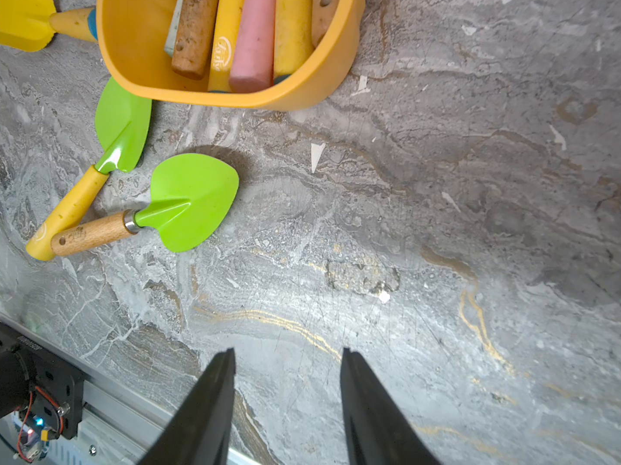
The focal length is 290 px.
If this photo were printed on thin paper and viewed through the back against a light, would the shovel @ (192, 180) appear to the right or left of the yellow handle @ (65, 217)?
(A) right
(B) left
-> B
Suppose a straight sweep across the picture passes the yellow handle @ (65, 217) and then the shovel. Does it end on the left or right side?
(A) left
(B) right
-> B
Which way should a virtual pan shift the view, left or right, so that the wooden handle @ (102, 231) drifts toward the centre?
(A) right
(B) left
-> B
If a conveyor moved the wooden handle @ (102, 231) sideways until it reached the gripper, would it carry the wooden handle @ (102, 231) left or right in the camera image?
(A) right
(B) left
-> A
